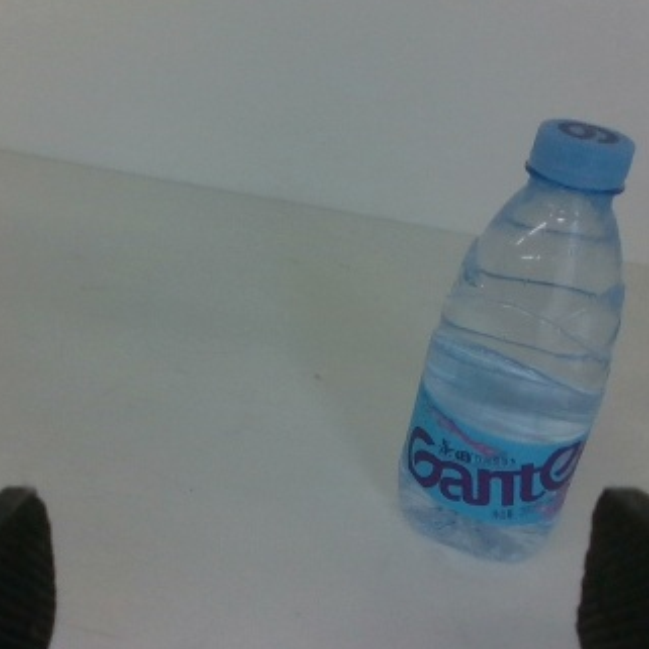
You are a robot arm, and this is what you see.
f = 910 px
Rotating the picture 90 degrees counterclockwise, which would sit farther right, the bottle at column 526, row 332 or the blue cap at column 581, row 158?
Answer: The bottle.
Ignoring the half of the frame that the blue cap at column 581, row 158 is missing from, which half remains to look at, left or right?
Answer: Right.
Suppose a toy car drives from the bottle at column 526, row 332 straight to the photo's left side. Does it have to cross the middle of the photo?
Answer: Yes.
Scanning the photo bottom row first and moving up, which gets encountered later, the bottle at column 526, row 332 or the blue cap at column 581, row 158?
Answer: The blue cap.
